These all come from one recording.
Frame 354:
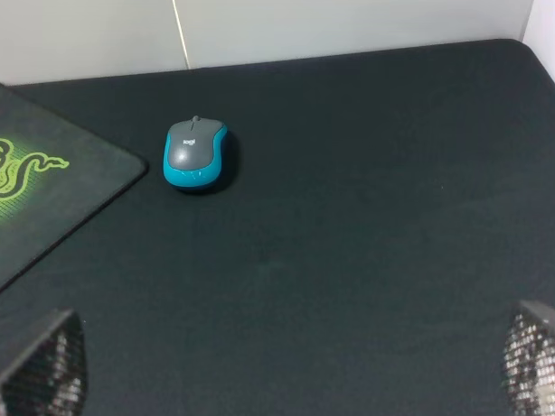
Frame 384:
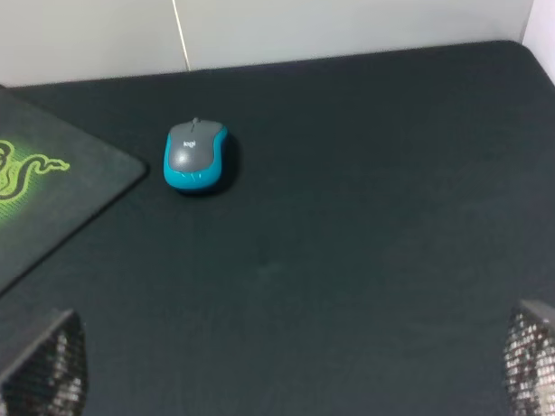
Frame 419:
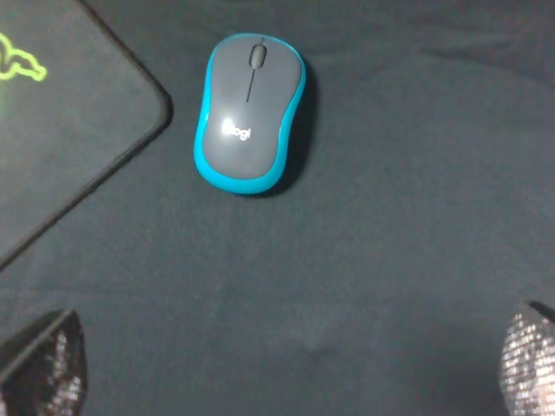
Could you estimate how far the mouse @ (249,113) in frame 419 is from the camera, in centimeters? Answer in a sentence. Measured from the camera, the mouse @ (249,113) in frame 419 is 30.7 cm away.
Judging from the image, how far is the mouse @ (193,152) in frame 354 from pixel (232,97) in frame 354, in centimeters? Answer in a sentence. Measured point to point, the mouse @ (193,152) in frame 354 and pixel (232,97) in frame 354 are 13.4 cm apart.
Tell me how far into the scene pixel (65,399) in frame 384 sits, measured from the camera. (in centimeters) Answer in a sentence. The estimated depth of pixel (65,399) in frame 384 from the camera is 11.5 cm.
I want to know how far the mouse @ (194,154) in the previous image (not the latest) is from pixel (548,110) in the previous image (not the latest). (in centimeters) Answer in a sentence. Measured point to point, the mouse @ (194,154) in the previous image (not the latest) and pixel (548,110) in the previous image (not the latest) are 35.1 cm apart.
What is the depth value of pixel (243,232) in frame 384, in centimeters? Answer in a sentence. The camera is separated from pixel (243,232) in frame 384 by 47.4 cm.
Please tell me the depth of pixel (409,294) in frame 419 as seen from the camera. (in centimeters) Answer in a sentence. The distance from the camera to pixel (409,294) in frame 419 is 33.8 cm.
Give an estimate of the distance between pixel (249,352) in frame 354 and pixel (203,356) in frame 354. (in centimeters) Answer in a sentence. Pixel (249,352) in frame 354 and pixel (203,356) in frame 354 sit about 3.2 cm from each other.
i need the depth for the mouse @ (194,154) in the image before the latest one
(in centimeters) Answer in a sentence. The camera sees the mouse @ (194,154) in the image before the latest one at a depth of 49.7 cm.
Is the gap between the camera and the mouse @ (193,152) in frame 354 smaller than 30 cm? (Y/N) N
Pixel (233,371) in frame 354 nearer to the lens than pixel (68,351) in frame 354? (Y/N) N
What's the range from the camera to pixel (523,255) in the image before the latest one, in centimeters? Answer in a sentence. The camera sees pixel (523,255) in the image before the latest one at a depth of 43.6 cm.
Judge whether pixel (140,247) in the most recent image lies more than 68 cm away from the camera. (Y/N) N
